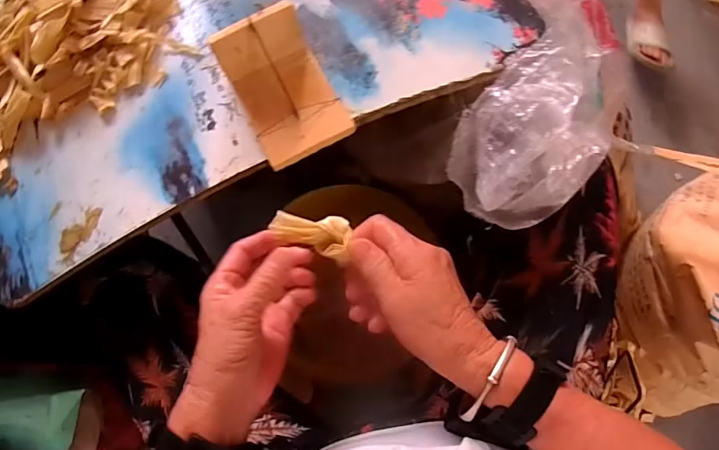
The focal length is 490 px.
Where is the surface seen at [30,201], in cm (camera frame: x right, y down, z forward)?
(-32.2, -4.3, 40.6)

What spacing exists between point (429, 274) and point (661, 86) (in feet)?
3.212

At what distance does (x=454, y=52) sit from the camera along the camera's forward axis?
418 millimetres

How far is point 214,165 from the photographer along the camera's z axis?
397 mm

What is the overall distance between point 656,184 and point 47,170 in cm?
100.4

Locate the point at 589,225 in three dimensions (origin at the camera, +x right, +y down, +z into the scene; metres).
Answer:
(0.207, -0.008, 0.410)

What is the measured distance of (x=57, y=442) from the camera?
0.620 m

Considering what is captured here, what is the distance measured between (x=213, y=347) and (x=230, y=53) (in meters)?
0.235

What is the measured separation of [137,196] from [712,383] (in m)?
0.774

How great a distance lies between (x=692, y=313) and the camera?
1.719 ft

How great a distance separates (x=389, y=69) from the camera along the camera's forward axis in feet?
1.364

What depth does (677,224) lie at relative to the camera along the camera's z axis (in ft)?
1.902

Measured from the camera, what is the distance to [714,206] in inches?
21.52

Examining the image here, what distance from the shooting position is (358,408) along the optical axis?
30.48 inches

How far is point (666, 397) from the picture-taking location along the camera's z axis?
67.4 cm

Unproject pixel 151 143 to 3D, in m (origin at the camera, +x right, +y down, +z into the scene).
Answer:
(-0.185, -0.081, 0.411)
